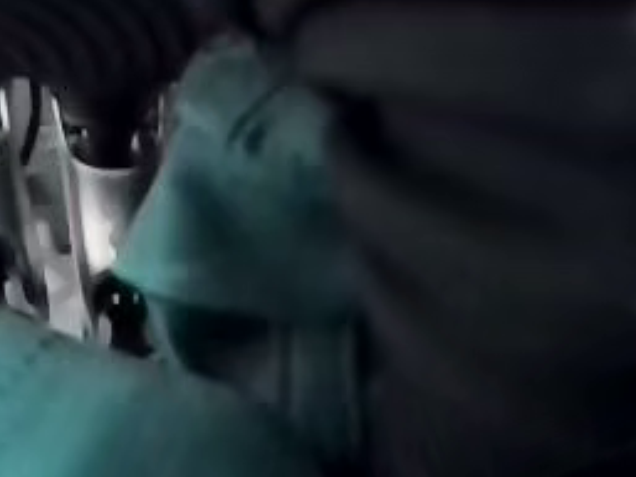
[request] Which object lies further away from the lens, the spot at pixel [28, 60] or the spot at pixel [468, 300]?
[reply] the spot at pixel [28, 60]
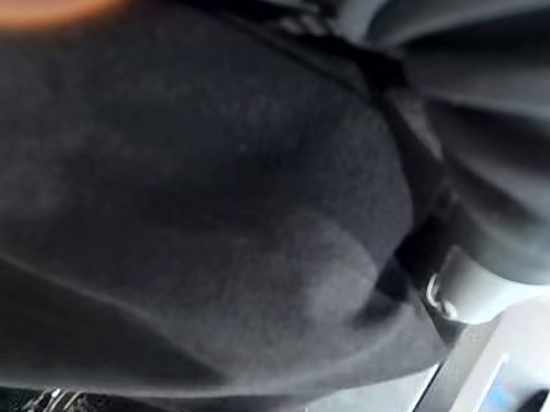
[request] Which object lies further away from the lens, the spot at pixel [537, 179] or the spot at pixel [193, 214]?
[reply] the spot at pixel [193, 214]
